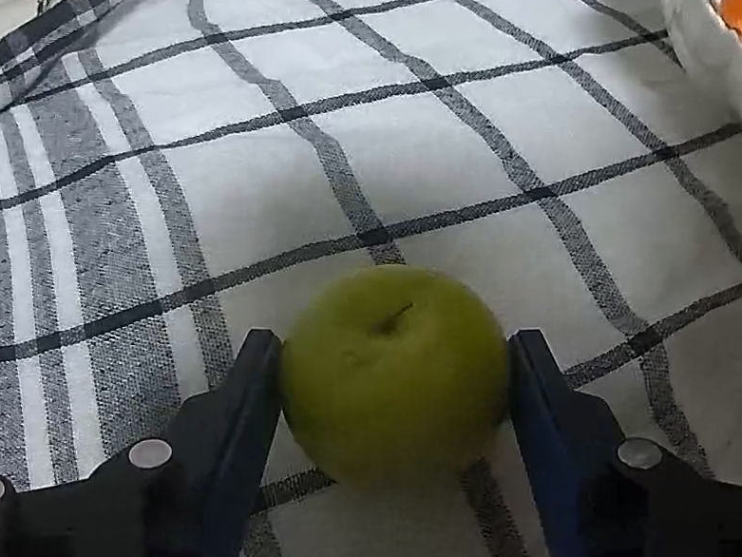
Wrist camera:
<question>how wide the green fruit located at <391, 366> is (inches)?</question>
<answer>1.7 inches.</answer>
<question>Now determine: the cloth located at <259, 113> or the green fruit located at <391, 366>, which is farther from the camera?</question>
<answer>The cloth.</answer>
<question>Say how far the green fruit located at <391, 366> is from the cloth located at <259, 113>. [inches]</question>
<answer>5.2 inches.</answer>
